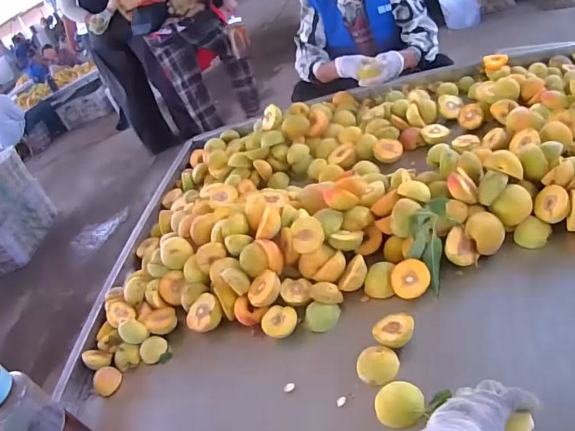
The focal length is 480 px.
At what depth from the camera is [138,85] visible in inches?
103.98

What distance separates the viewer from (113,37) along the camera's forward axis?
2429 mm

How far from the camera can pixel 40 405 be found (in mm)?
611

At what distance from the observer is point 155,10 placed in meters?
1.913

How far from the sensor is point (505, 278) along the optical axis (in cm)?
65.5

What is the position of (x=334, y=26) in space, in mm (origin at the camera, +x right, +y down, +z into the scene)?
(136, -589, 1397)

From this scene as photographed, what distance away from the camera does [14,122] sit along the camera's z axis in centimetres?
412.4

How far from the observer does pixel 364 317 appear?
0.712 m

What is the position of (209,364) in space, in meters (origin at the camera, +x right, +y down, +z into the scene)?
(-0.133, 0.246, 0.760)

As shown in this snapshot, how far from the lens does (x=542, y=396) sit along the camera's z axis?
47.9 centimetres

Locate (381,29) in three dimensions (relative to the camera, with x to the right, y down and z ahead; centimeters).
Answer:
(27.6, -57.5, 136.3)

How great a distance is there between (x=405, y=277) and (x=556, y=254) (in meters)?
0.244

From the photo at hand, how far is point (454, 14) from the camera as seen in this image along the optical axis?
103.93 inches
